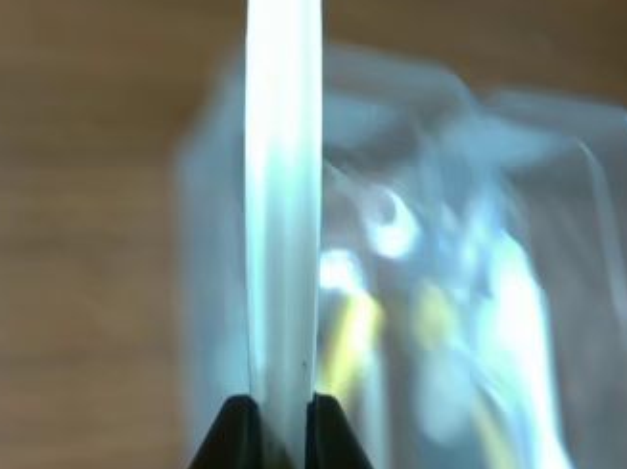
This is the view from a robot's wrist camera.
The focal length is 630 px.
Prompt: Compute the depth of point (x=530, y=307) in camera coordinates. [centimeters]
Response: The distance from the camera to point (x=530, y=307) is 43.5 cm.

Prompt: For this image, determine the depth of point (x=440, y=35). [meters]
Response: Looking through the camera, point (x=440, y=35) is about 0.450 m away.

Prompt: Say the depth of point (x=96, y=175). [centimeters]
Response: From the viewpoint of this photo, point (x=96, y=175) is 31.2 cm away.

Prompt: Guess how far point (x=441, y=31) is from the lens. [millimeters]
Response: The distance from the camera to point (x=441, y=31) is 451 mm.

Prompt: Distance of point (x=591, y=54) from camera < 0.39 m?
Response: No.

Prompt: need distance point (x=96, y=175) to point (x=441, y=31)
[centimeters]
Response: As the crow flies, point (x=96, y=175) to point (x=441, y=31) is 27.4 cm.

